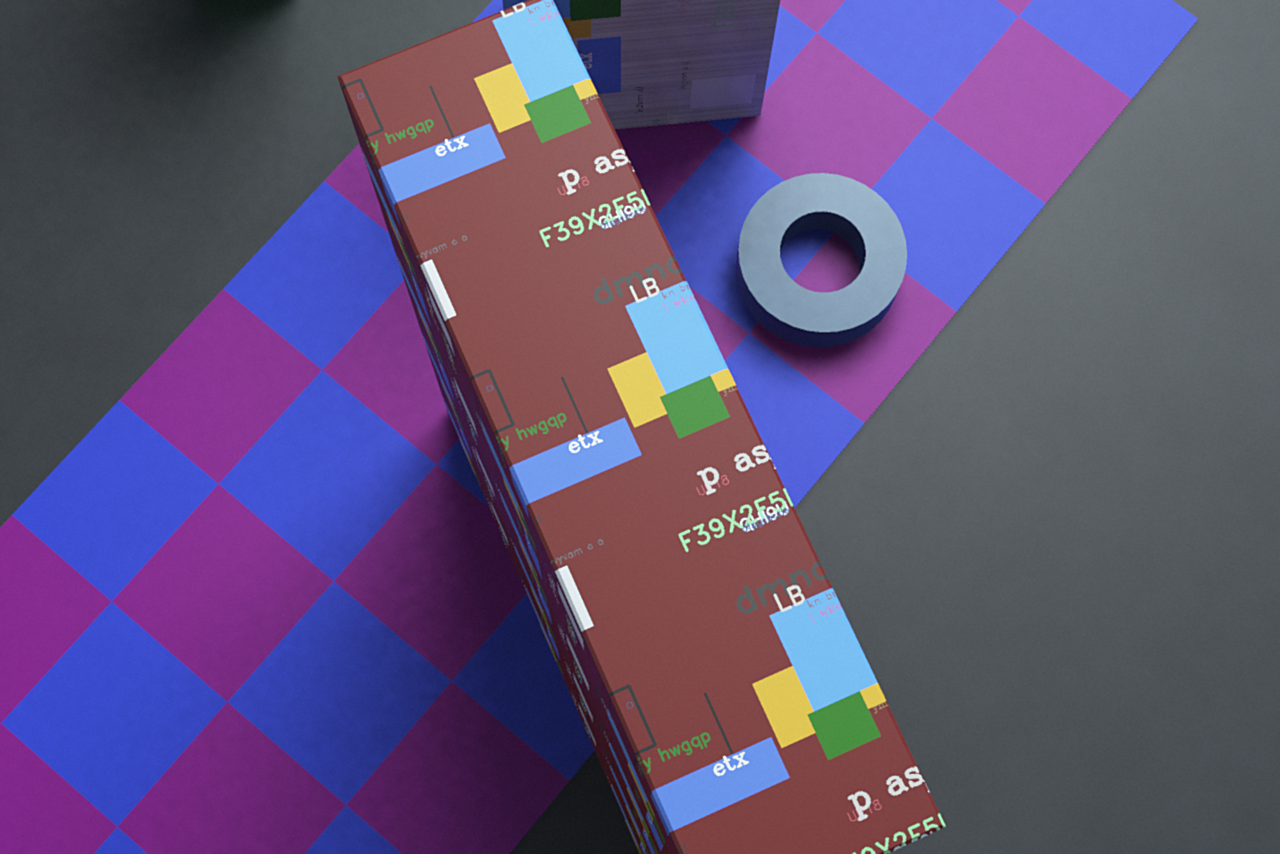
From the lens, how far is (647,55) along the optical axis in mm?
684

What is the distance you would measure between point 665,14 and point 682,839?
0.345 metres

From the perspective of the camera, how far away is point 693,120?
743 mm

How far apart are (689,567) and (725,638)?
0.017 meters

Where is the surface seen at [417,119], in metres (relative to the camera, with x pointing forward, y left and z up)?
(0.433, 0.050, 0.069)

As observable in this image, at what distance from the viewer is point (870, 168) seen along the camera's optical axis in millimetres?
741

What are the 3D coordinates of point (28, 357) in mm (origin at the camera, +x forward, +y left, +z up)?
(720, 229, 26)

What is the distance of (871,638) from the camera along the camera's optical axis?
696 millimetres

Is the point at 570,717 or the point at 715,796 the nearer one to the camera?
the point at 715,796

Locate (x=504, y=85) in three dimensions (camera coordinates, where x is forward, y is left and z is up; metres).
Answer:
(0.435, 0.031, 0.077)

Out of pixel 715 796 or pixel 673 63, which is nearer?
pixel 715 796

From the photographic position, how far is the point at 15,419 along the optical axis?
713 millimetres

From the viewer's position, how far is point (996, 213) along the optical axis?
0.737 meters

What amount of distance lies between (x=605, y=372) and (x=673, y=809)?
0.310 feet

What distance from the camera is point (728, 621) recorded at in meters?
0.404

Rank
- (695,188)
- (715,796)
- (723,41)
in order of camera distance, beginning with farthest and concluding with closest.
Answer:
(695,188), (723,41), (715,796)

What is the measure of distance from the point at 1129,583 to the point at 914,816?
33.2 cm

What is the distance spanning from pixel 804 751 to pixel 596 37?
33.9 centimetres

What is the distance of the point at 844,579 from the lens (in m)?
0.701

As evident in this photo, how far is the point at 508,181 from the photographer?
0.429 m

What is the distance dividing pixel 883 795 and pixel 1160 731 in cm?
32.5

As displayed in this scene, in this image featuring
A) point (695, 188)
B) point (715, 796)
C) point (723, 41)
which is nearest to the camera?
point (715, 796)

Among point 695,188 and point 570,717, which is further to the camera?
point 695,188
